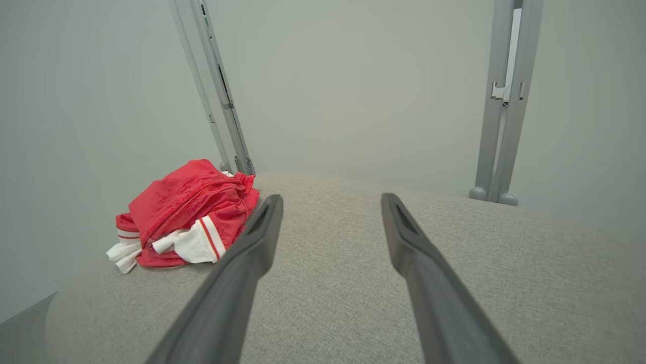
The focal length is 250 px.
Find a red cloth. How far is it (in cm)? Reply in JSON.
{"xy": [196, 192], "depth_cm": 36.6}
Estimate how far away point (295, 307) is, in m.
0.259
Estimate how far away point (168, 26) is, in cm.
88.8
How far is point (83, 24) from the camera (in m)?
0.707
